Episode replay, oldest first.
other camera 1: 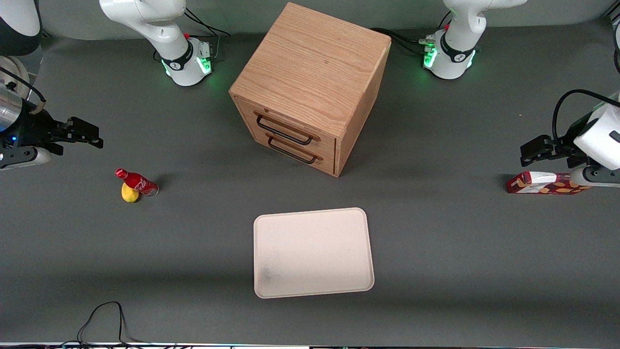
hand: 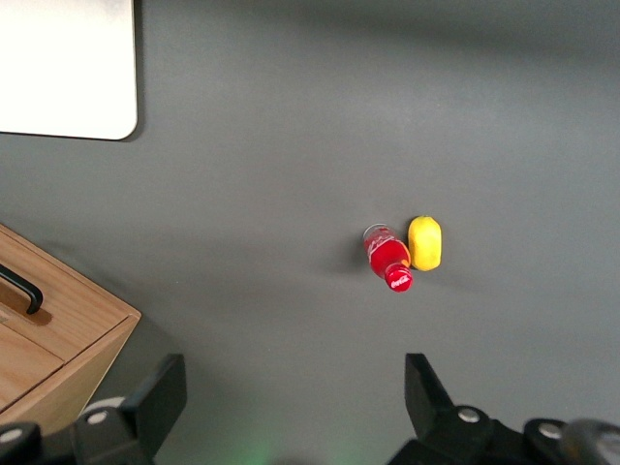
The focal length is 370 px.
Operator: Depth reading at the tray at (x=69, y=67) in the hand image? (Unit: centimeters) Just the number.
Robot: 54
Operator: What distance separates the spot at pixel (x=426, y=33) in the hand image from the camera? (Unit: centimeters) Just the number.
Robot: 51
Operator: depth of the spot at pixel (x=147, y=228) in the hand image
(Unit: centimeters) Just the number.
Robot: 59
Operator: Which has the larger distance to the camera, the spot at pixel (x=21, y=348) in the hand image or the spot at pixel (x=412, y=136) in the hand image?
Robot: spot at pixel (x=412, y=136) in the hand image
